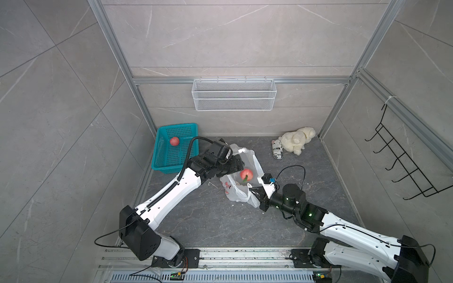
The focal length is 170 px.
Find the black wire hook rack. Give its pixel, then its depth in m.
(412, 171), 0.638 m
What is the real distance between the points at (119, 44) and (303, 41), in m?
0.863
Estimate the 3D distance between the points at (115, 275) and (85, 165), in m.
0.474
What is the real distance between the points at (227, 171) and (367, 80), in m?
0.808
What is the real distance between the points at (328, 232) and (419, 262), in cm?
20.9
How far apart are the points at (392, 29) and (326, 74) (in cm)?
28.5
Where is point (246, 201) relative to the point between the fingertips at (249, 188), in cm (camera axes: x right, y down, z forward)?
-0.8, 5.6, 1.1
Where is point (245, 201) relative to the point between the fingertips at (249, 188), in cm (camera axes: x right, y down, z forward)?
-1.5, 6.2, 1.6
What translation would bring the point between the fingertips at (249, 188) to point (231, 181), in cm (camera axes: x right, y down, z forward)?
-7.3, -2.2, 4.9
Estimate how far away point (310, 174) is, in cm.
103.1
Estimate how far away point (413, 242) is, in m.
0.429
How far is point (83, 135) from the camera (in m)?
0.654
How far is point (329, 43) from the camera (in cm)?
82.4
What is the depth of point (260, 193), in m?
0.663
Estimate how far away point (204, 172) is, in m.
0.522
